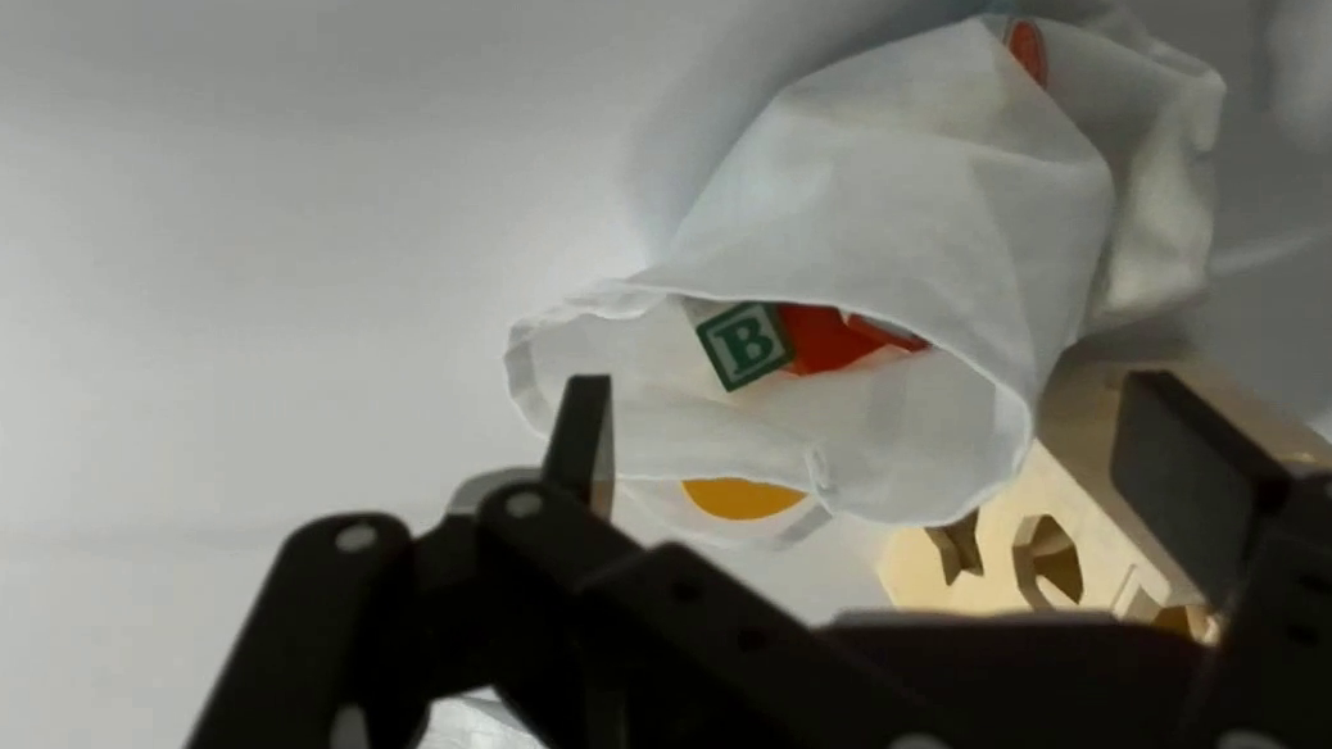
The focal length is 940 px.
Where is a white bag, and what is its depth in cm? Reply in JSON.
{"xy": [906, 205], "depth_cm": 27.8}
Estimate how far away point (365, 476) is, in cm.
36.8
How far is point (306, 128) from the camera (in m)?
0.294
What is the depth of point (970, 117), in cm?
28.9
